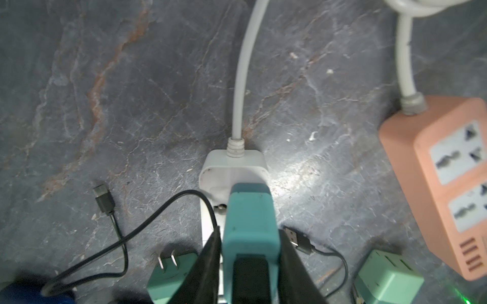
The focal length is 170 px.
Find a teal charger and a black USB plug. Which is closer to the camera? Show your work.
Teal charger: at (251, 233), depth ≈ 7.3 cm
Black USB plug: at (104, 197), depth ≈ 14.5 cm
Comparison: 7.3 < 14.5
Answer: teal charger
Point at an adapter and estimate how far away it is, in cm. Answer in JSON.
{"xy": [433, 143], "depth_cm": 11.4}
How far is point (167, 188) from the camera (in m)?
0.14
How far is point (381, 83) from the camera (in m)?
0.13
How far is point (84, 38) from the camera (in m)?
0.11
